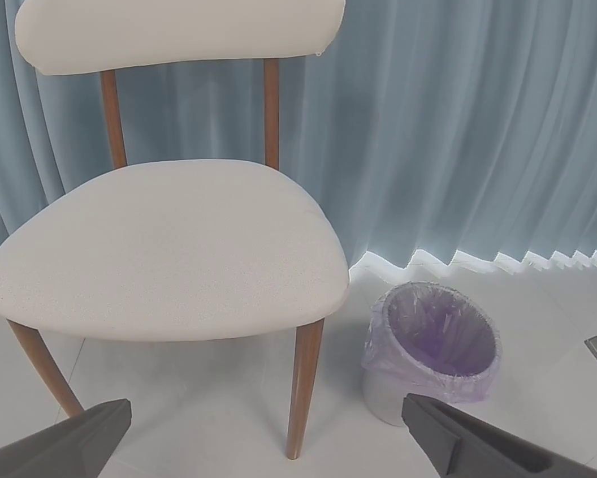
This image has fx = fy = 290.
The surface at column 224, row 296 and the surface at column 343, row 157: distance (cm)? 61.7 centimeters.
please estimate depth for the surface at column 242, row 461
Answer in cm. 46.3 centimeters.
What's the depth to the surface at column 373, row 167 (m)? 0.735 meters.
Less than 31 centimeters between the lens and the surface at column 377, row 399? No.
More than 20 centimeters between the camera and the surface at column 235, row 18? Yes.
